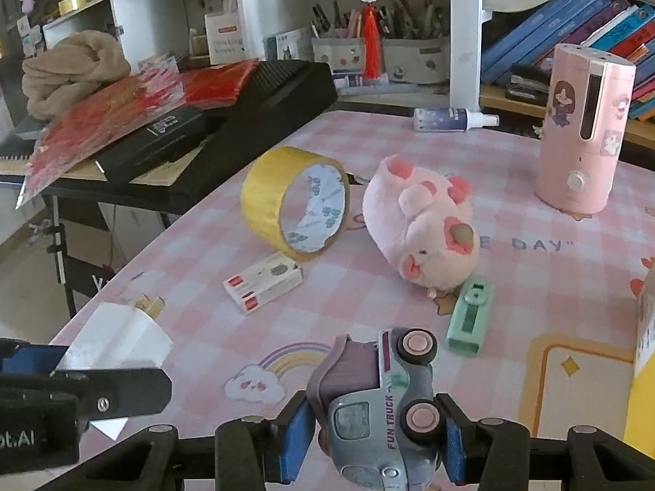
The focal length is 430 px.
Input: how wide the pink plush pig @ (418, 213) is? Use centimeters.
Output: 9.4 centimeters
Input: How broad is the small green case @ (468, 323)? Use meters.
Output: 0.024 meters
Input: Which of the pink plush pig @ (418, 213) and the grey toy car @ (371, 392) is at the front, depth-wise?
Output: The grey toy car
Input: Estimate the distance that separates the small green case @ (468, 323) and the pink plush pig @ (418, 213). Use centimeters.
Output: 8.4 centimeters
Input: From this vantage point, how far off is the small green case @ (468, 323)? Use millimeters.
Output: 276 millimeters
